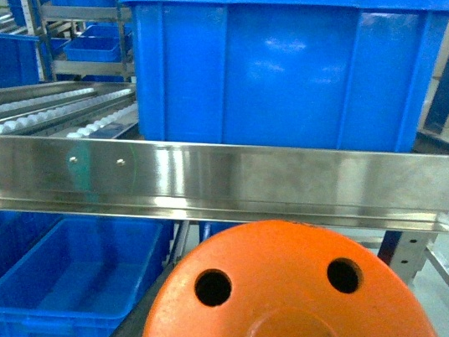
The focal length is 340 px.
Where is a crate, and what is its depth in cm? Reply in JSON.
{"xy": [261, 66], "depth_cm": 35.3}
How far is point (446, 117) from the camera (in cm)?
48.7
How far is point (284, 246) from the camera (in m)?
0.081
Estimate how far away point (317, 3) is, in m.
0.317
